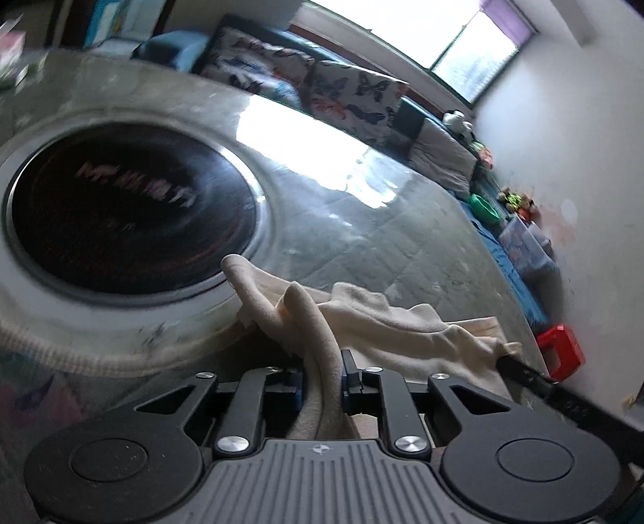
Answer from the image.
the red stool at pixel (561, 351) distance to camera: 119.1 centimetres
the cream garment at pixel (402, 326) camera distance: 19.2 centimetres
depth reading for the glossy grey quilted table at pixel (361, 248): 30.2 centimetres
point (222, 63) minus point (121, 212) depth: 108.4 centimetres
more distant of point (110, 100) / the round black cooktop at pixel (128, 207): point (110, 100)
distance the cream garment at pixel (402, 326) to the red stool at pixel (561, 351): 162.6 centimetres
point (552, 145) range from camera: 174.1 centimetres
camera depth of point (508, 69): 215.3 centimetres
